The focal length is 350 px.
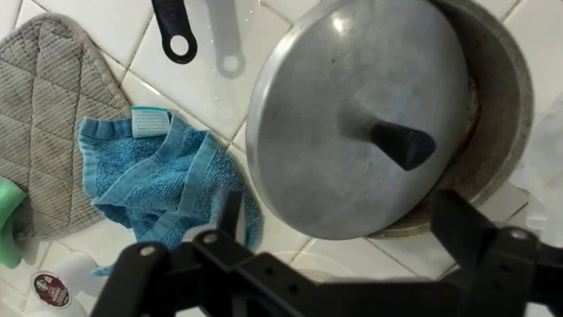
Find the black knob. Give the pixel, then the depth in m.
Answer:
[401, 146], 0.176 m

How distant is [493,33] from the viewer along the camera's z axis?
19.9 centimetres

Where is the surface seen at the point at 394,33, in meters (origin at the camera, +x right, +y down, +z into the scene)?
(0.061, -0.067, 0.191)

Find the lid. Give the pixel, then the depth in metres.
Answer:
[329,113], 0.194 metres

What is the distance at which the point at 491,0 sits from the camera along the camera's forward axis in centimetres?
24.1

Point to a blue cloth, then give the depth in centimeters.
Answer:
[166, 170], 30.0 centimeters

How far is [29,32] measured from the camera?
307 millimetres

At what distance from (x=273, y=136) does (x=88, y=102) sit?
0.21m

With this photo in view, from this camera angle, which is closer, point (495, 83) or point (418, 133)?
point (418, 133)

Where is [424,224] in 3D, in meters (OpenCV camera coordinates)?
(0.099, 0.045, 0.245)

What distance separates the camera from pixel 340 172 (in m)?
0.21

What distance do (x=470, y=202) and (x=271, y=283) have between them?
0.19m

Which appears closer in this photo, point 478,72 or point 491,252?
point 491,252

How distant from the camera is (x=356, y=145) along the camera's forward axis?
0.21m

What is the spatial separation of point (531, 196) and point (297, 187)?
19.5 cm

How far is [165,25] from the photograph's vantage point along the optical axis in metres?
0.23

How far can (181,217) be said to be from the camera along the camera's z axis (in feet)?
1.04

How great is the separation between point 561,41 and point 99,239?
44.3cm

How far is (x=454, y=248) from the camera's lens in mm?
142

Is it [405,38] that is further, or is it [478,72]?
[478,72]
